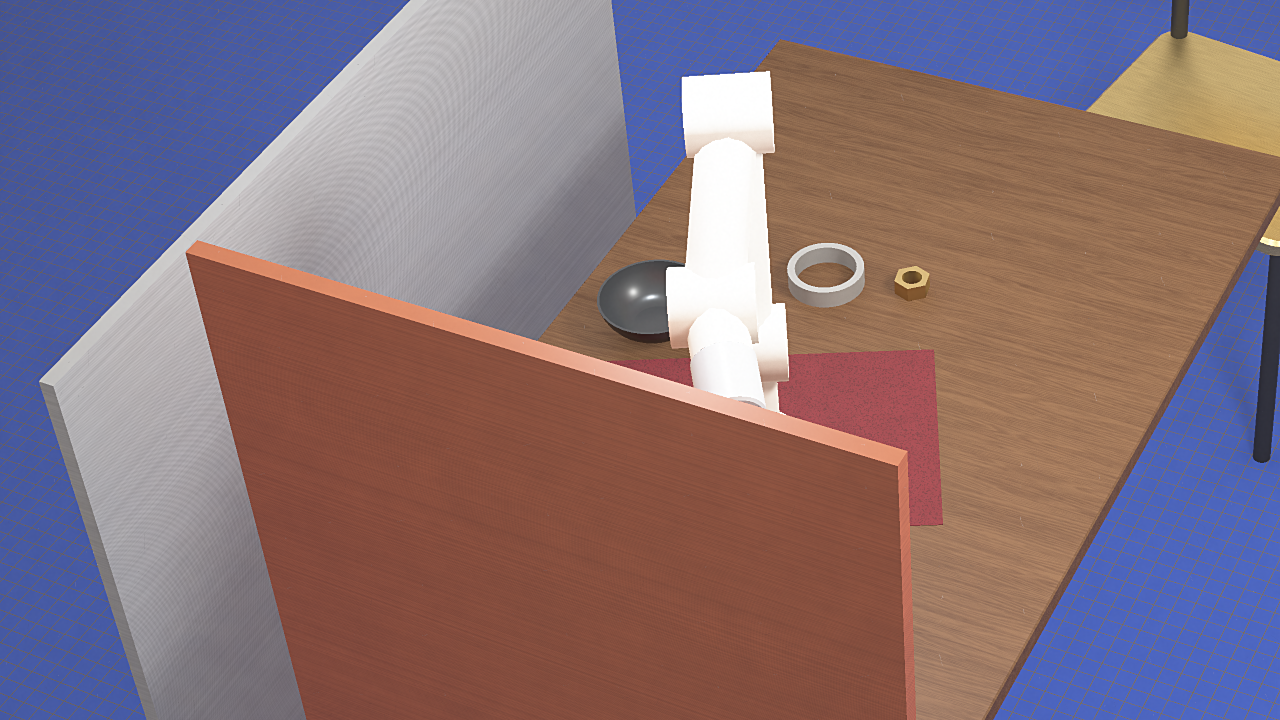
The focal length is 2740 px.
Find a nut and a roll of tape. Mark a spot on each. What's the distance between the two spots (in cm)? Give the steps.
Nut: at (907, 286), depth ≈ 332.0 cm
Roll of tape: at (827, 293), depth ≈ 332.1 cm
Difference across the image ≈ 9.7 cm
Depth difference = 332.1 - 332.0 = 0.1 cm
Total distance = √(difference across the image² + depth difference²) = √(9.7² + 0.1²) = 9.7 cm
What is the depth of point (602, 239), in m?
4.064
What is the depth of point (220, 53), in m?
5.516
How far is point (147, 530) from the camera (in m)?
3.185
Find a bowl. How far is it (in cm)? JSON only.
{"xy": [638, 301], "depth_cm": 336.3}
